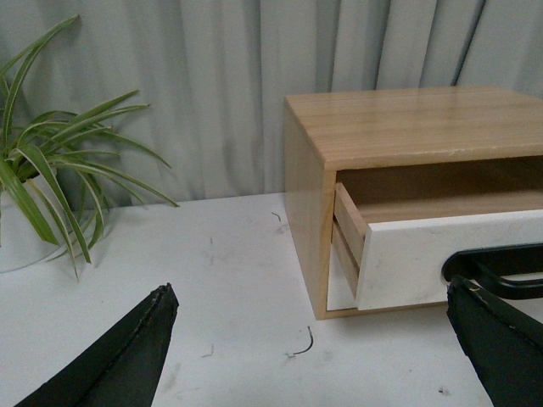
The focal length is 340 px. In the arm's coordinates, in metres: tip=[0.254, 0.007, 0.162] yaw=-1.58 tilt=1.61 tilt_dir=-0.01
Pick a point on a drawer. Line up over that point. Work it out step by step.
Drawer: at (407, 259)
Going straight down, the gripper lands: below the picture
Offset right in the picture ≈ 0.091 m
Offset up in the picture ≈ 0.117 m
Picture right, in the arm's axes = (cos(yaw), sin(yaw)) = (cos(-1.58), sin(-1.58)) = (-0.009, -1.000)
Picture up, in the arm's axes = (-sin(yaw), cos(yaw)) = (1.000, -0.009)
Move = offset right × picture right + offset up × picture up = 0.091 × (-0.009, -1.000) + 0.117 × (1.000, -0.009) = (0.116, -0.092) m
Target = tip + move = (0.254, 0.007) + (0.116, -0.092) = (0.370, -0.085) m
Distance to move = √(0.116² + (-0.092)²) = 0.148 m
Lined up to begin with (within 0.02 m)? 0.148 ≥ 0.02, so no
